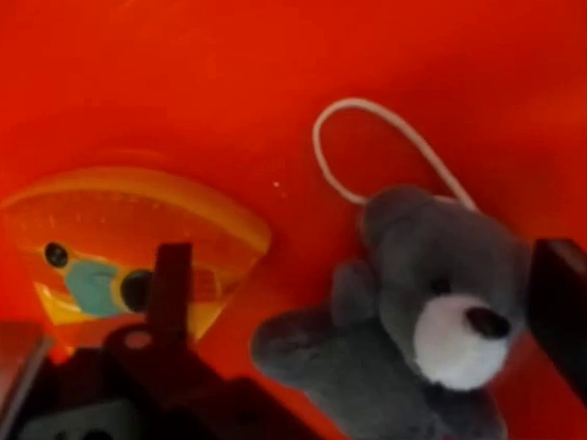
point (152, 346) range from camera ... 0.12 m
3D dist point (357, 13) to point (47, 296) ... 0.10 m
real distance point (229, 72) to point (0, 240) ... 0.07 m
point (47, 296) depth from viewpoint ... 0.18 m
3D dist point (333, 235) to point (152, 346) ... 0.08 m
point (333, 235) depth (from camera) ... 0.19 m
point (0, 240) distance from lens ... 0.19 m
point (229, 72) camera depth ... 0.18 m
